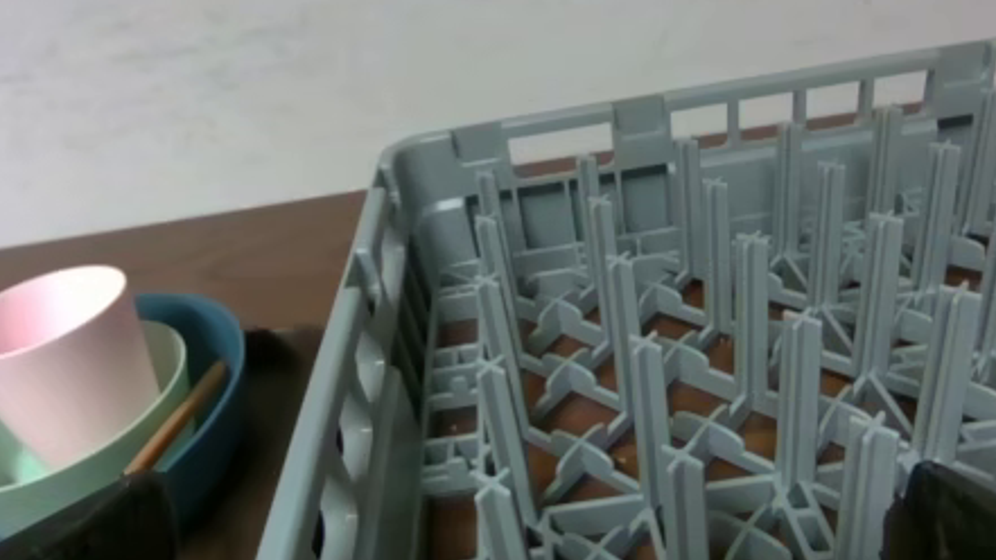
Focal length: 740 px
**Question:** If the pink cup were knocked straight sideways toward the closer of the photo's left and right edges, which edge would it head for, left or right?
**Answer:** left

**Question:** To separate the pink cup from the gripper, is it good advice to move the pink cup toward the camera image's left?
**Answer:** yes

